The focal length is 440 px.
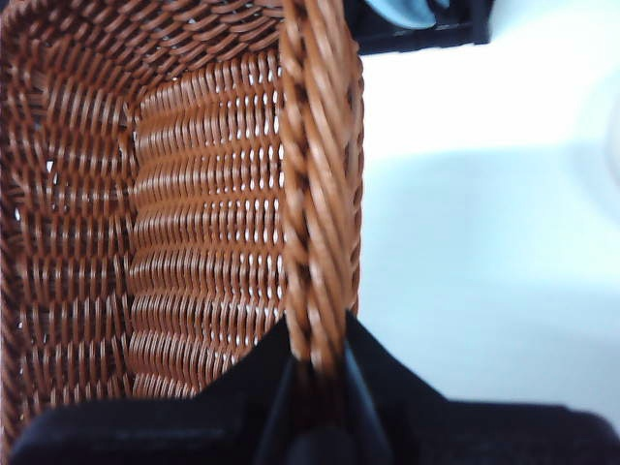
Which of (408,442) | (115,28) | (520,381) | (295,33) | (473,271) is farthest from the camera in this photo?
(473,271)

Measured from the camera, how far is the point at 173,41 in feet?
0.769

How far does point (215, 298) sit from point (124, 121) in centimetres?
13.5

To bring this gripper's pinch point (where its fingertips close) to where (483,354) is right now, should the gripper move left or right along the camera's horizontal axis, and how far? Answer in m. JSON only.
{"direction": "right", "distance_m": 0.120}

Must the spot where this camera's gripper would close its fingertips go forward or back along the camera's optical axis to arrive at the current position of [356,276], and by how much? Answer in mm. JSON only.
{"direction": "forward", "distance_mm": 23}

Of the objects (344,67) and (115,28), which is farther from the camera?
(115,28)

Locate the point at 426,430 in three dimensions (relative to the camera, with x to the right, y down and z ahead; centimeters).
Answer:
(1.7, 3.1, 6.7)

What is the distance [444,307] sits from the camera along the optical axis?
1.128 feet

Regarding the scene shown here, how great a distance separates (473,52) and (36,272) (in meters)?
0.433

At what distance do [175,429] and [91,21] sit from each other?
24.2cm

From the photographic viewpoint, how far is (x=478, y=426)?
73mm

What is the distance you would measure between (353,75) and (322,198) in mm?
38

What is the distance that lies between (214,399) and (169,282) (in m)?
0.199

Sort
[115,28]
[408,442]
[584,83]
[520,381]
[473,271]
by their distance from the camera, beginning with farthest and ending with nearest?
[584,83], [473,271], [520,381], [115,28], [408,442]

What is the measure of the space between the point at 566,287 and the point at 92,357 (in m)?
0.318

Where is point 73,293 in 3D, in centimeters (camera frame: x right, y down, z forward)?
(-14.6, 3.7, 26.2)

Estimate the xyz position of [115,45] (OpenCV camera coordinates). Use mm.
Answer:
(-112, -104, 245)

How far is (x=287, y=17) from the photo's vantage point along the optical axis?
0.397ft

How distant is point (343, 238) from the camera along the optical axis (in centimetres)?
12.0

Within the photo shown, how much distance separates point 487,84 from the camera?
1.400 ft

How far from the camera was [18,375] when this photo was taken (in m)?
0.240

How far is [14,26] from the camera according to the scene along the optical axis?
0.232 meters

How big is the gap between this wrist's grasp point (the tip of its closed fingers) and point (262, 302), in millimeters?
83

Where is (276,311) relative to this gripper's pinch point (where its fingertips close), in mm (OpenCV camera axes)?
(-19, 12, 71)

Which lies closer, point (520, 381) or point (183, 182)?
point (183, 182)

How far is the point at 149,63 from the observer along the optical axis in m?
0.255

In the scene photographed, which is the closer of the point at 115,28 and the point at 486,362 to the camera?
the point at 115,28
